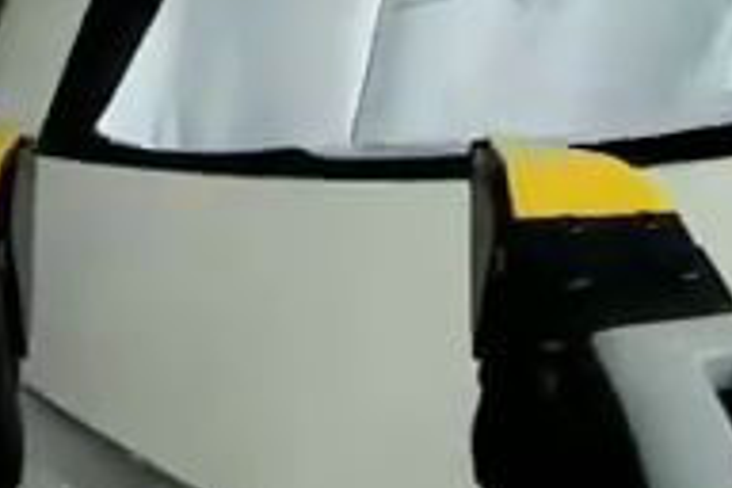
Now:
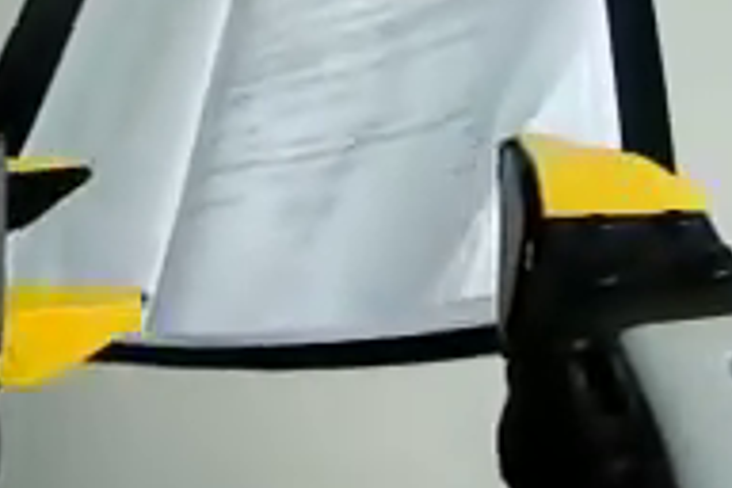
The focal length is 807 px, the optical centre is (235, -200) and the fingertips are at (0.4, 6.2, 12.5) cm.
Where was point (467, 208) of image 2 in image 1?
out of view
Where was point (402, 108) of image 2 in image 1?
out of view
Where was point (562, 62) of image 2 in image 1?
out of view
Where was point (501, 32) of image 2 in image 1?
out of view
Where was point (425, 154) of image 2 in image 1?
out of view
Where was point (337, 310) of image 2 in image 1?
[580, 109]
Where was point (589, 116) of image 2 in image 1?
out of view
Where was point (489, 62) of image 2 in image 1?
out of view
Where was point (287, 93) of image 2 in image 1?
out of view
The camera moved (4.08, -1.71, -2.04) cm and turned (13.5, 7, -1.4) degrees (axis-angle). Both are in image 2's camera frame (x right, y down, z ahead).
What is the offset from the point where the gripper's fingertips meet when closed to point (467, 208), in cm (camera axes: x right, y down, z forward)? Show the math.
Match in image 1: out of view, so can't triangulate
Depth: about 21.0 cm
Right of the camera: about 6.9 cm
Down from the camera: about 12.1 cm
Offset = (right, down, depth) - fingertips = (6.9, 12.1, 21.0) - (0.4, 6.2, 12.5) = (6.5, 5.9, 8.5) cm
Would closing now pinch that exact spot? no
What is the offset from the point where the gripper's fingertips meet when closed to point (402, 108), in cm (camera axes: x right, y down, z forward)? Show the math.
Match in image 1: out of view, so can't triangulate
Depth: about 26.1 cm
Right of the camera: about 5.8 cm
Down from the camera: about 10.7 cm
Offset = (right, down, depth) - fingertips = (5.8, 10.7, 26.1) - (0.4, 6.2, 12.5) = (5.4, 4.5, 13.6) cm
Would closing now pinch that exact spot? no
